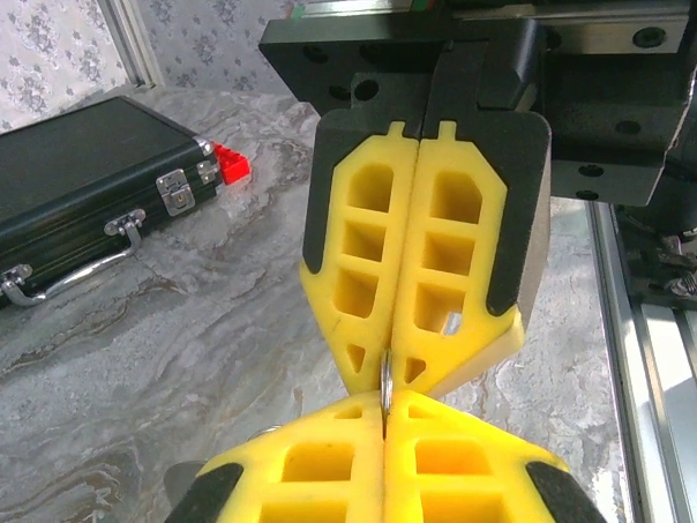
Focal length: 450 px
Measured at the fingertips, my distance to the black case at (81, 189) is 37.9 centimetres.
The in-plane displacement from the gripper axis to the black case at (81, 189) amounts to 24.7 centimetres to the left and 4.6 centimetres down.
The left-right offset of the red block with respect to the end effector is 16.0 centimetres to the left.
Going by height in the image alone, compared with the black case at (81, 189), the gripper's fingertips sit lower.
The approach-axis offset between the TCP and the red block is 40.6 centimetres.
